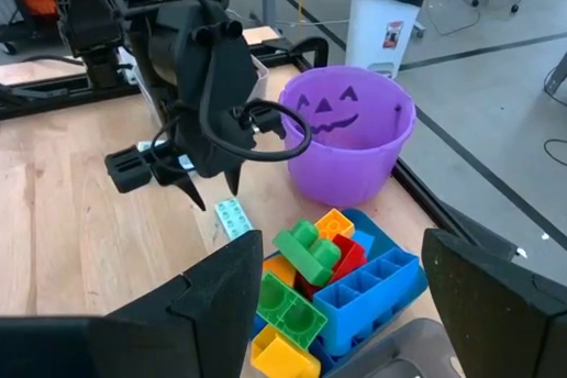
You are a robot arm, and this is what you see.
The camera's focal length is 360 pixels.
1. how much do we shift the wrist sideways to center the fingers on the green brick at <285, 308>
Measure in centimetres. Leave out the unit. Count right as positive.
-2.9
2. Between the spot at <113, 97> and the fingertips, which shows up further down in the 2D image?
the fingertips
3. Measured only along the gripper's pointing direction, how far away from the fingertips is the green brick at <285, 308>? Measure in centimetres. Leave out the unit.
14.2
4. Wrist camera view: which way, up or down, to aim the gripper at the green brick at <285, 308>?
down
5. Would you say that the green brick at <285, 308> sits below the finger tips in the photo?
yes
